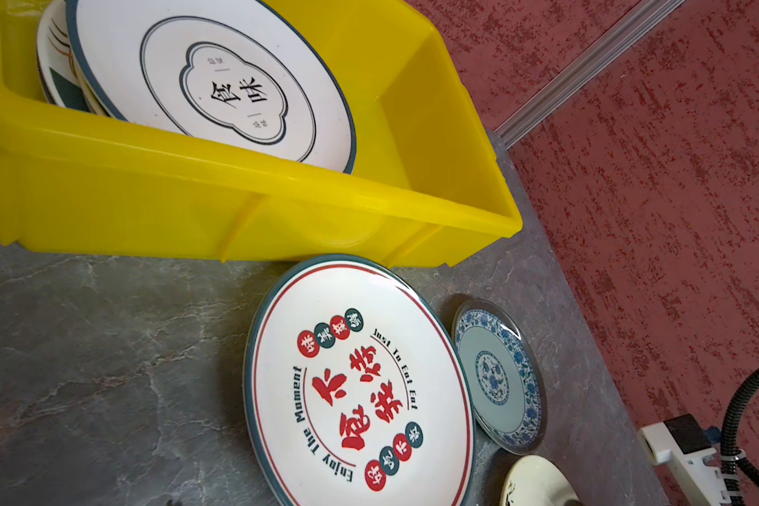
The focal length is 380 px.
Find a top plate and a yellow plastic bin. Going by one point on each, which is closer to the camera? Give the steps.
Top plate: at (197, 64), depth ≈ 25.3 cm
Yellow plastic bin: at (99, 184), depth ≈ 15.4 cm
Depths: 15.4 < 25.3
Answer: yellow plastic bin
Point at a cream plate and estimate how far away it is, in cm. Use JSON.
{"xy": [539, 491], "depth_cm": 36.6}
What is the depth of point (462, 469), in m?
0.294
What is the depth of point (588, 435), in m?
0.494
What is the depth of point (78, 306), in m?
0.194
